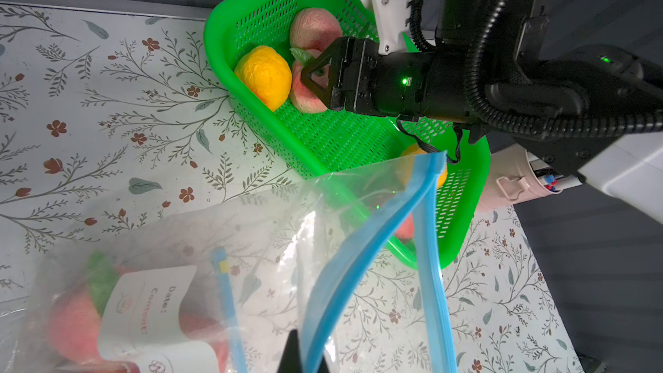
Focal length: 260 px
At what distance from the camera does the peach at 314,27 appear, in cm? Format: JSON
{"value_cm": 34}
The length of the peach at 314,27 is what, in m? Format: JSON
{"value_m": 0.07}
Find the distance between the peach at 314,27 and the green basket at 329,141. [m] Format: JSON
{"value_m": 0.14}
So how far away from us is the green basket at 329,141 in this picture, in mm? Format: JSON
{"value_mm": 387}
